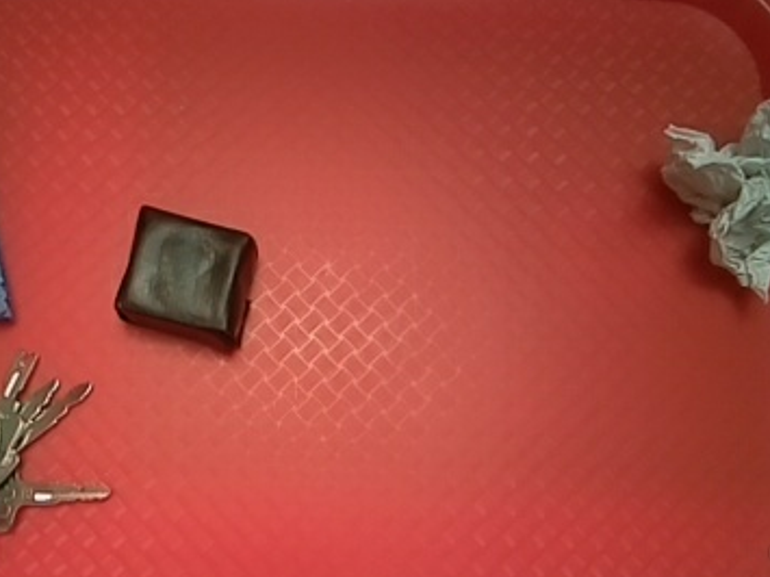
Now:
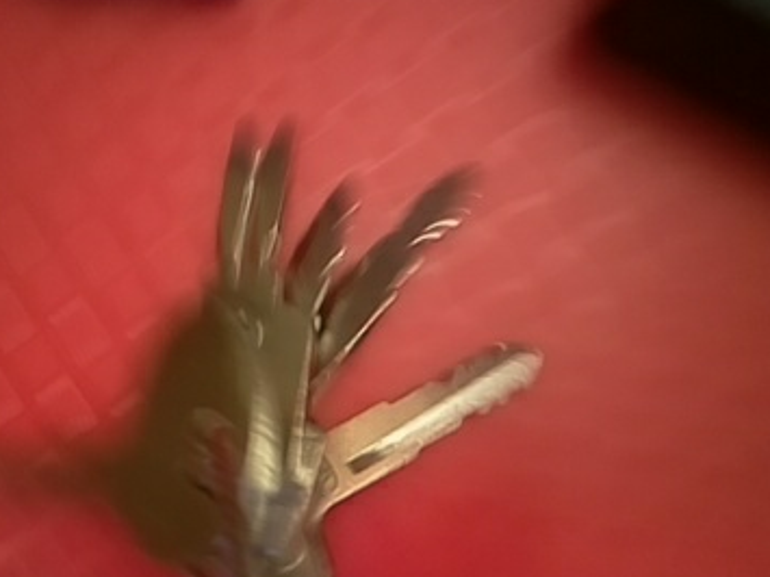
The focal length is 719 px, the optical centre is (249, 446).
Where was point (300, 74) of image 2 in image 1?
[39, 348]
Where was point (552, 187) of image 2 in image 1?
[129, 373]
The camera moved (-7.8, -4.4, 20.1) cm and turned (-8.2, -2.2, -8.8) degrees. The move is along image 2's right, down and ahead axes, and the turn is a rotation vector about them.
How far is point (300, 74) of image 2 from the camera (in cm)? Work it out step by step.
Match in image 1: (39, 348)
Lens distortion: small
Without the rotation = (39, 348) rotated by (8.2, 2.2, 8.8) degrees = (88, 212)
Disparity in x = 88 − 300 = -212 px
Pixels from centre = 88 − 249 = -161 px
Depth = (focal length × move right − pixels from centre × move ahead) ÷ disparity = (719 × (-7.8) − (-161) × 20.1) ÷ (-212) = (-5608.2 − (-3236.1)) ÷ (-212) = -2372.1 ÷ (-212) = 11.2 cm
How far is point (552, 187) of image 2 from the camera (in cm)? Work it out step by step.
Match in image 1: (129, 373)
Lens distortion: small
Without the rotation = (129, 373) rotated by (8.2, 2.2, 8.8) degrees = (175, 252)
Disparity in x = 175 − 552 = -377 px
Pixels from centre = 175 − 249 = -74 px
Depth = (focal length × move right − pixels from centre × move ahead) ÷ disparity = (719 × (-7.8) − (-74) × 20.1) ÷ (-377) = (-5608.2 − (-1487.4)) ÷ (-377) = -4120.8 ÷ (-377) = 10.9 cm
